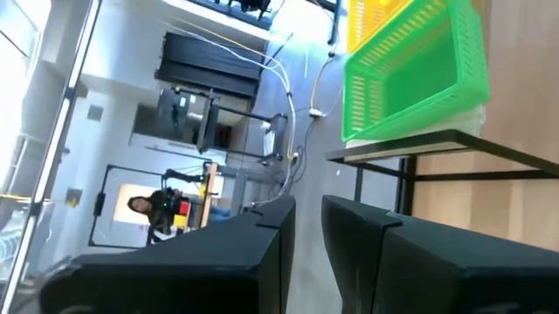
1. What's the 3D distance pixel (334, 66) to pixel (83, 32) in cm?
302 cm.
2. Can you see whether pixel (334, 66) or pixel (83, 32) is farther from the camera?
Pixel (83, 32).
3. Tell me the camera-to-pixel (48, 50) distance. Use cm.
304 cm.
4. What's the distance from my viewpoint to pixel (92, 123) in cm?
343 cm.
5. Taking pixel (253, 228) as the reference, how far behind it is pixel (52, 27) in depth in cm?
301 cm.
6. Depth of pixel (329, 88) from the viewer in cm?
224 cm.
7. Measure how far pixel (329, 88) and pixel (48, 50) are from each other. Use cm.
309 cm.
